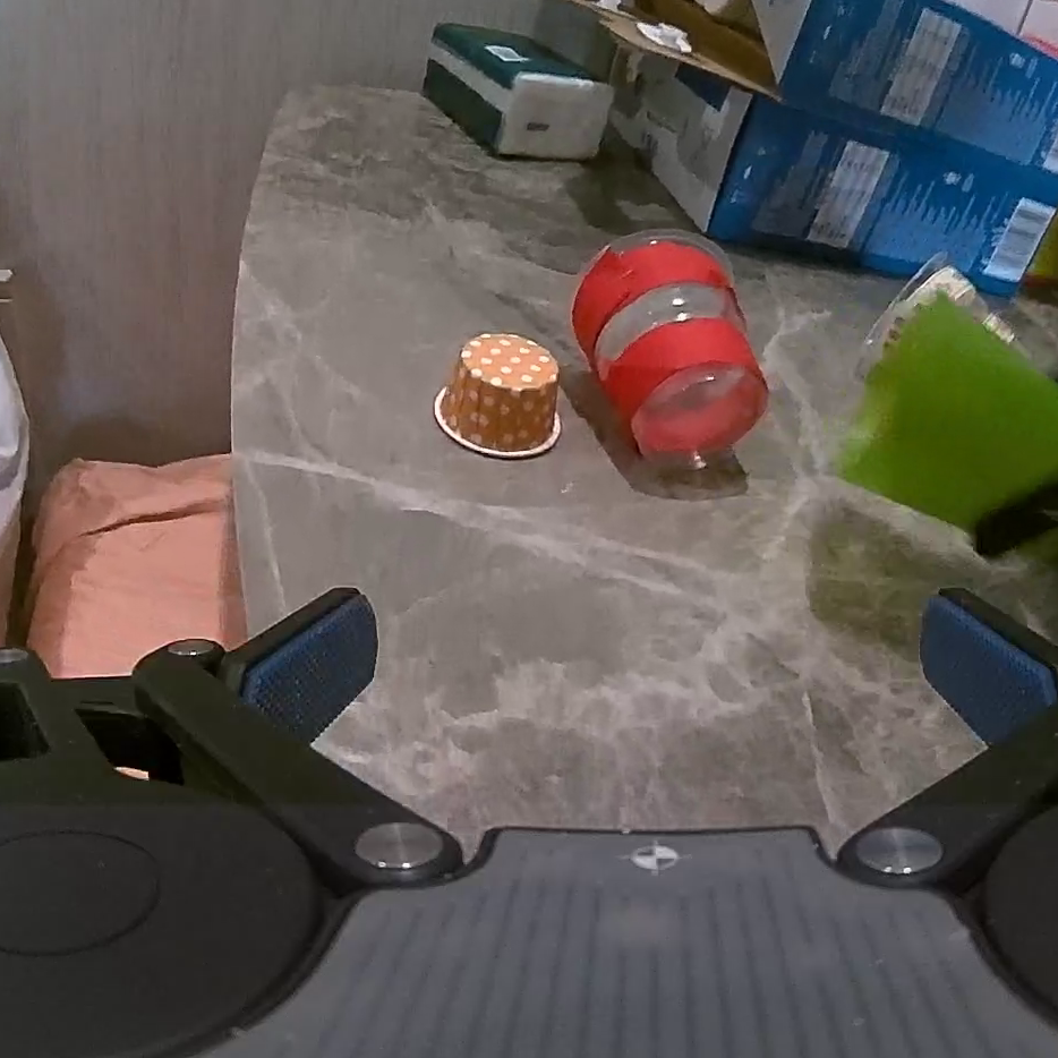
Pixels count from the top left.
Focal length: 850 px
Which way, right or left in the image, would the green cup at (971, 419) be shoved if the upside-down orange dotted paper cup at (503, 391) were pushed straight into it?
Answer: right
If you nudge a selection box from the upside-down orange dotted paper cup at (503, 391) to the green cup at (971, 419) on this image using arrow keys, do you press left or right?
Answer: right
